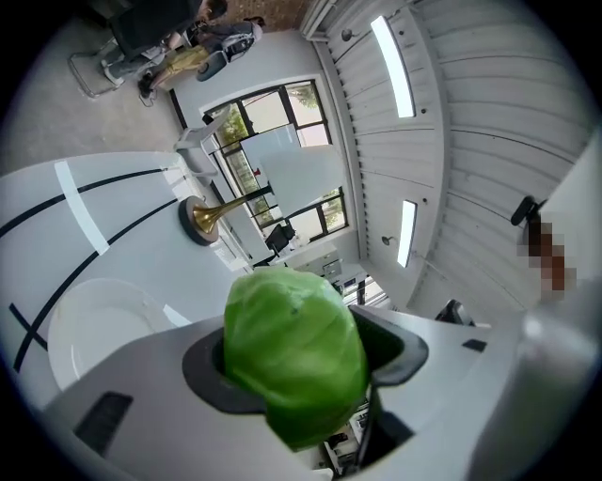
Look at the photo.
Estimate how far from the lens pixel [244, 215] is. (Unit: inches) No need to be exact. 24 in
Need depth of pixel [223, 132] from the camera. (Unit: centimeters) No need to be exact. 193 cm
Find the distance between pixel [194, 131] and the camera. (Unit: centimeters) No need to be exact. 88 cm
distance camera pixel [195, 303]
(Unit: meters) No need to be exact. 0.19 m
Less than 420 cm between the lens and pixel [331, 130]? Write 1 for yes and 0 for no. 1
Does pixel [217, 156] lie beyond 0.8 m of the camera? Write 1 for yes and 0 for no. 1
